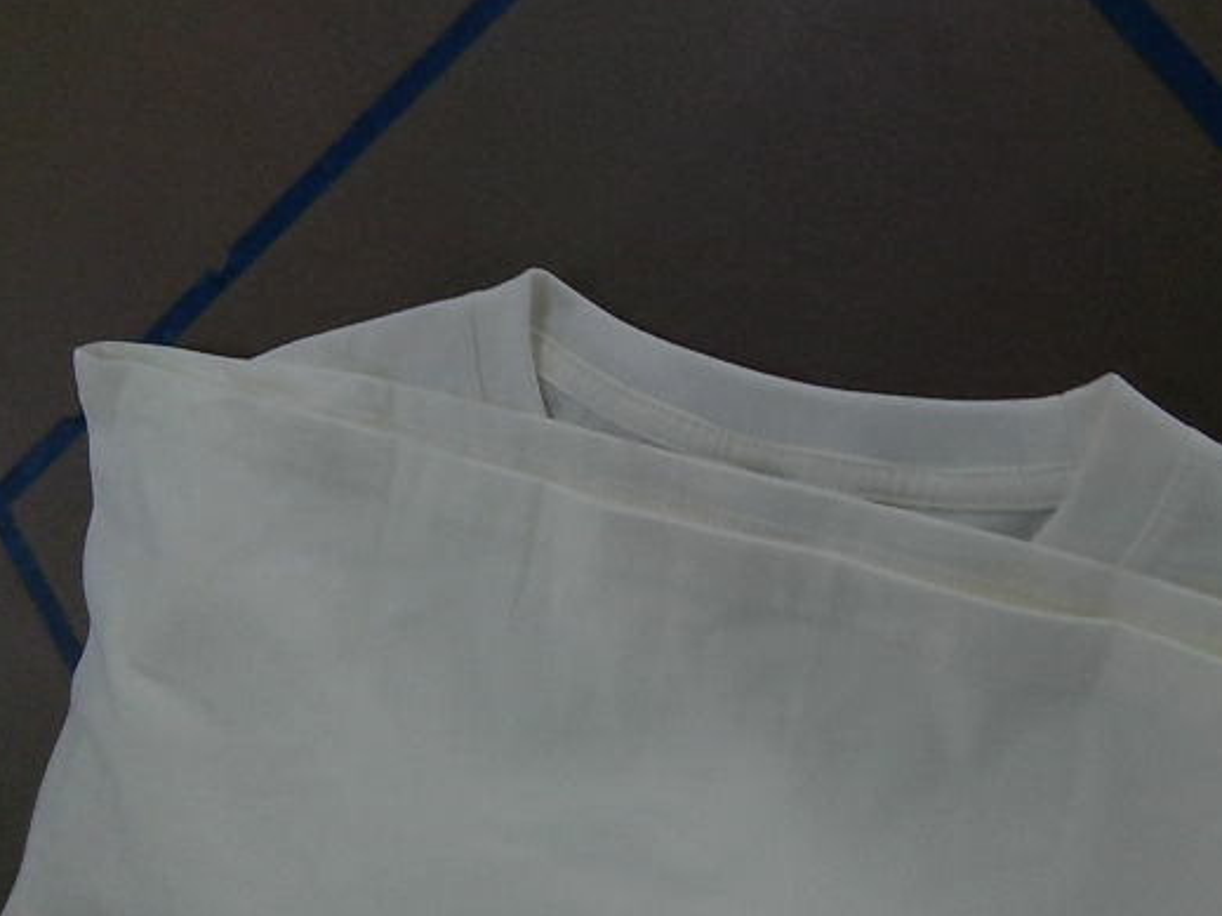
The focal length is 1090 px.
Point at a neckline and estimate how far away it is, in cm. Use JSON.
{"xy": [1091, 455], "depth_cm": 28.0}
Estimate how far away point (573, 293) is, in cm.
32.7
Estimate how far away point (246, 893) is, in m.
0.358
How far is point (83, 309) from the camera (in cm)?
38.9
